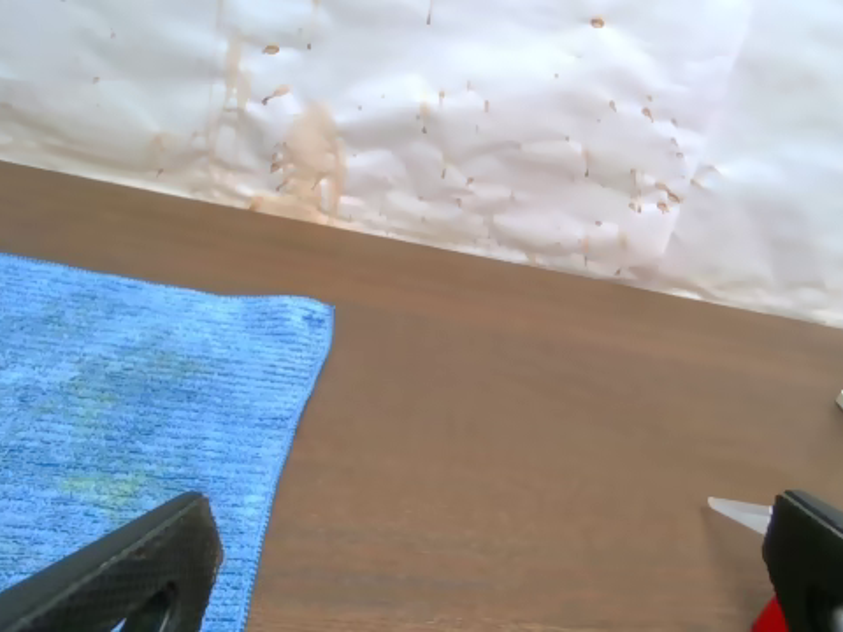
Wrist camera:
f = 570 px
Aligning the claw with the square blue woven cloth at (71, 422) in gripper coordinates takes 23 centimeters to the left and 11 centimeters down.
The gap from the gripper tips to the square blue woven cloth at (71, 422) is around 31 centimeters.
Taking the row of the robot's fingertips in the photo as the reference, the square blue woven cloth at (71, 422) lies above it.
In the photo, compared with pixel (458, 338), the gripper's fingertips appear lower.
